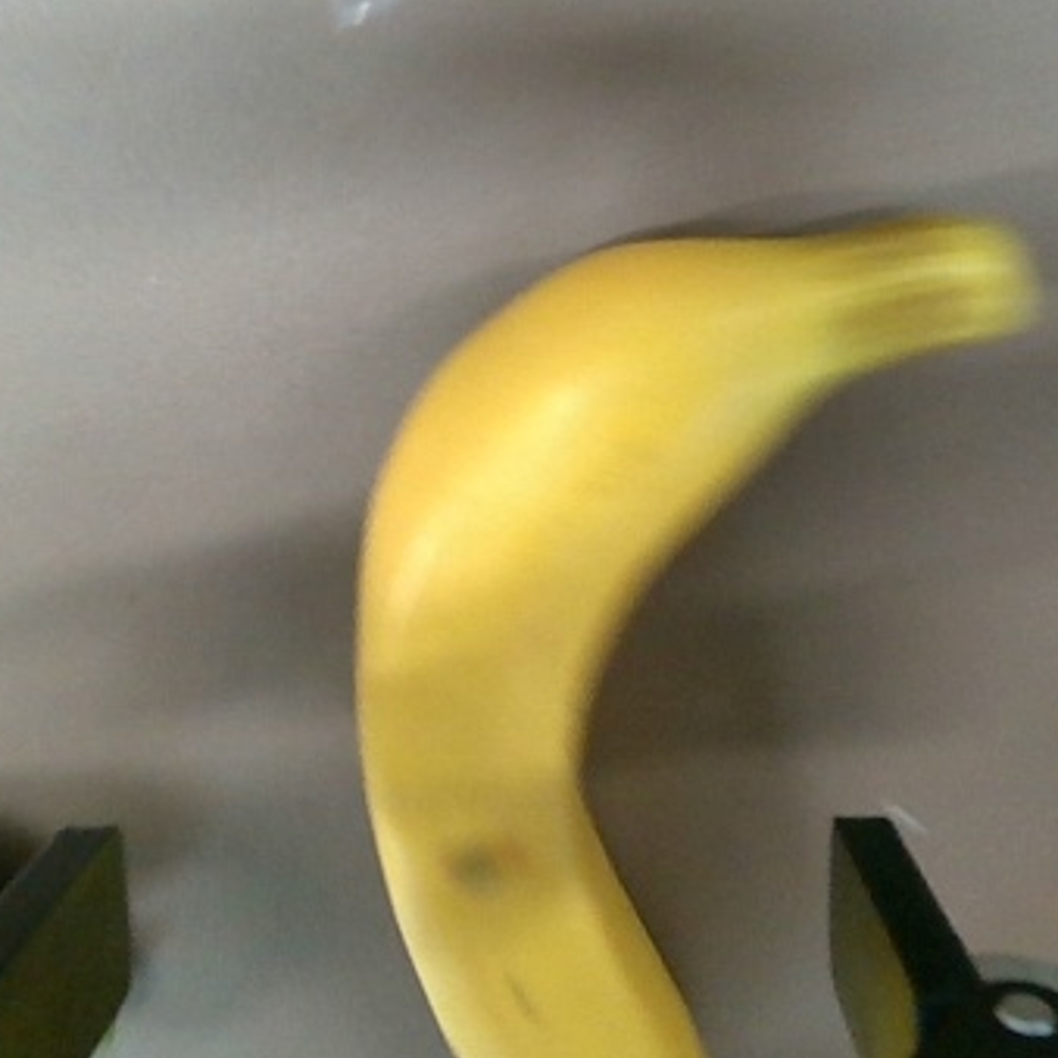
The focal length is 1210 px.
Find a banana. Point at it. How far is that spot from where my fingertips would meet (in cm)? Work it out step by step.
Where the fingertips would meet: pixel (486, 851), depth ~ 16.4 cm
Banana: pixel (597, 419), depth ~ 15.8 cm
Forward = object depth - fingertip depth = 15.8 - 16.4 = -0.6 cm
Right of the fingertips ~ 1.5 cm
Down from the fingertips ~ -5.9 cm
Distance = sqrt(forward**2 + right**2 + down**2) = sqrt((-0.6)**2 + 1.5**2 + (-5.9)**2) = 6.1 cm
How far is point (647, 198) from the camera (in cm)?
17.5
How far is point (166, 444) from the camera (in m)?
0.194
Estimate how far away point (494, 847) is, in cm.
17.6
